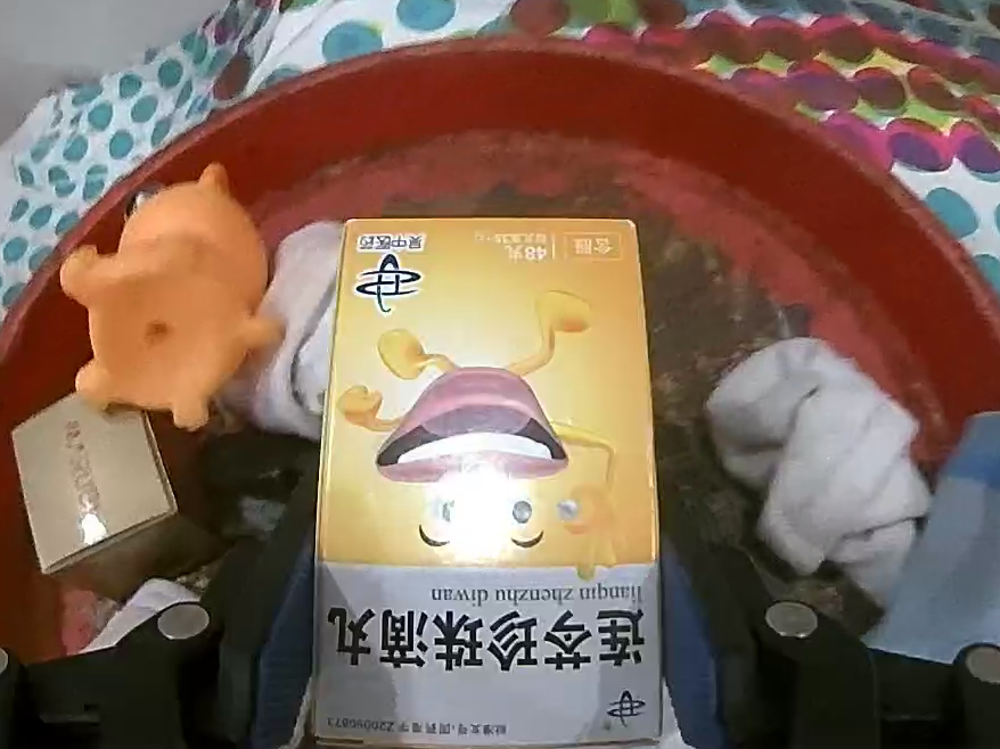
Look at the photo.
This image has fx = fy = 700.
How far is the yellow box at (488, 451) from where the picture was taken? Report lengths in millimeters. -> ~103mm
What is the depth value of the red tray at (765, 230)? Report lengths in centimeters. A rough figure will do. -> ~23cm
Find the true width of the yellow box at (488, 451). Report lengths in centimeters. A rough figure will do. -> ~5cm
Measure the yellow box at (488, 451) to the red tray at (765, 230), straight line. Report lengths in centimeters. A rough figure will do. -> ~17cm
